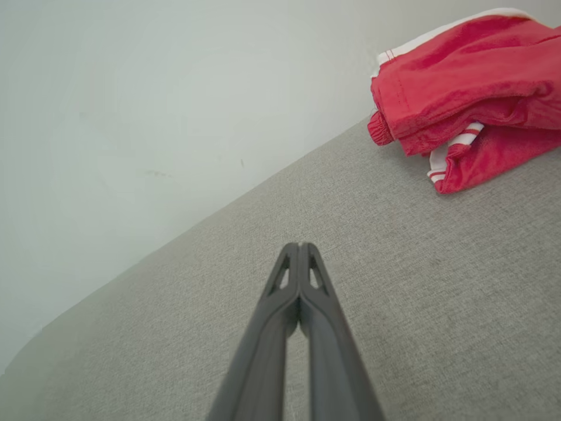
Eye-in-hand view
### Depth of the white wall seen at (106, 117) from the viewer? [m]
0.572 m

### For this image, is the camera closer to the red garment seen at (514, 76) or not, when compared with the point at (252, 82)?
yes

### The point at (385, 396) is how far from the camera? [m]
0.133 m

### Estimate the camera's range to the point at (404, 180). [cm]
23.8 cm

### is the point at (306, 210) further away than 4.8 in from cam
yes

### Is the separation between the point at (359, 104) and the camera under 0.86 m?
yes

